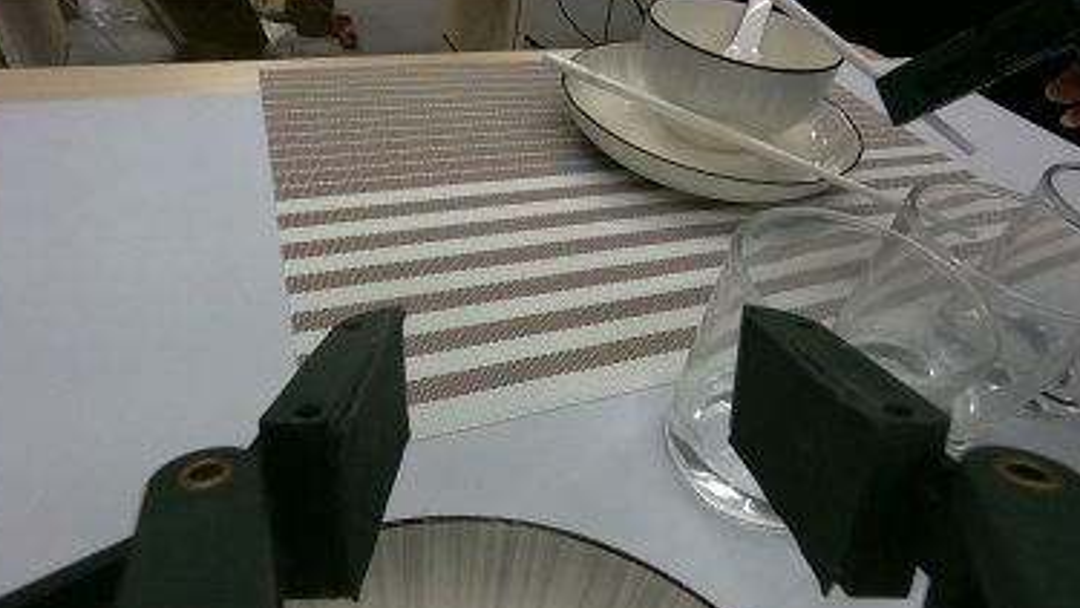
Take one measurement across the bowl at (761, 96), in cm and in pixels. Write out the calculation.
True span ≈ 10.4 cm
Edge pixels: (646, 25), (822, 97)
Span in pixels = √((822 - 646)² + (97 - 25)²) = 190 px
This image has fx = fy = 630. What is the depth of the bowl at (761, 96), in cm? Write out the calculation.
Distance from the camera = focal length × true span / span in pixels = 630 × 10.4 / 190 = 34.5 cm
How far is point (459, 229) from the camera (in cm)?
30.6
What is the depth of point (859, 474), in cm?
7.2
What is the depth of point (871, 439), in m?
0.07
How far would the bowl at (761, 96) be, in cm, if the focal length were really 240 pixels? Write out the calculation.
Distance from the camera = focal length × true span / span in pixels = 240 × 10.4 / 190 = 13.1 cm
